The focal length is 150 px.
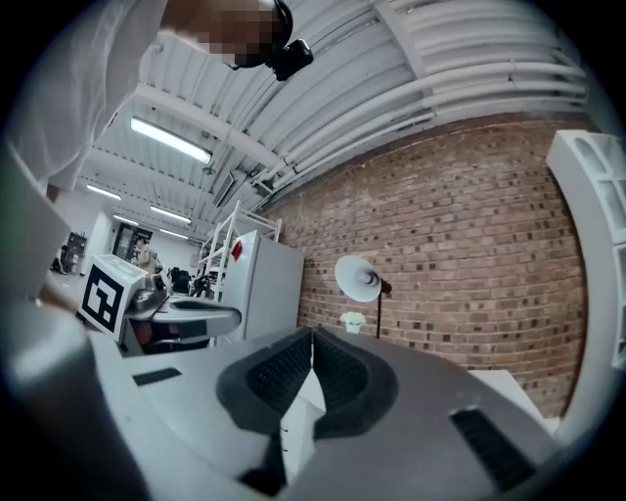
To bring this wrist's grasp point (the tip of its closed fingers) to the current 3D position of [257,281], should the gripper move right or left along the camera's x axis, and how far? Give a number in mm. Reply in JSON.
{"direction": "left", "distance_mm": 397}

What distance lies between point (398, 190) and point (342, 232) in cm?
56.6

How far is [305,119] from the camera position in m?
1.330

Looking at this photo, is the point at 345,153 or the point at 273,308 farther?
the point at 345,153

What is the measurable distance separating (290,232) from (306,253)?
459mm

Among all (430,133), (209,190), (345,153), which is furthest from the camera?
(209,190)

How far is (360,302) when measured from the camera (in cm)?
99.2

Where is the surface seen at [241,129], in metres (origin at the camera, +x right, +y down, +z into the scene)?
(-0.913, -1.517, 1.427)

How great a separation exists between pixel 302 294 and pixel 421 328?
3.307ft

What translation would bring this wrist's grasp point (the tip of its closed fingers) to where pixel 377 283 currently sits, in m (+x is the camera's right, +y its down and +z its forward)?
(0.201, 0.047, 0.325)

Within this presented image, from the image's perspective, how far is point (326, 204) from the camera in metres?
1.498

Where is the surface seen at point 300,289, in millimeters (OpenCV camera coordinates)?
(-132, 374, 1420)

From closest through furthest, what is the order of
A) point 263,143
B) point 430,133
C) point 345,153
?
point 430,133
point 345,153
point 263,143

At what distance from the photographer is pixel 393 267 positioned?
2.956 feet

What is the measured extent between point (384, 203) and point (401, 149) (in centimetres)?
57.7

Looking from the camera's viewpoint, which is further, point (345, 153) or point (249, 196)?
point (249, 196)

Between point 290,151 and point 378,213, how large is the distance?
58.73 inches

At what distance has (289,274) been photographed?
1238mm

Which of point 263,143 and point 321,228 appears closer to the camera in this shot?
point 321,228

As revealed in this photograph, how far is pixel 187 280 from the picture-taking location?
407.9 centimetres

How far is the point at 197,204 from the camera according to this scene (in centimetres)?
295.0

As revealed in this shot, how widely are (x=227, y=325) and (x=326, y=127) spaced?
156.8 centimetres

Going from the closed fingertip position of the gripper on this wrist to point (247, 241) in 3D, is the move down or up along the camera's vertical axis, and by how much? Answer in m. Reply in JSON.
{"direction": "up", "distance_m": 0.128}

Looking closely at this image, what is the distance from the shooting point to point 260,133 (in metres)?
1.506

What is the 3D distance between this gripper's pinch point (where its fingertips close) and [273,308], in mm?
1098

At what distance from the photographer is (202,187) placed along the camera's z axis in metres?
2.427

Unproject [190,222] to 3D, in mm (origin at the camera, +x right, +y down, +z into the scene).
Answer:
(-3432, -788, 3355)
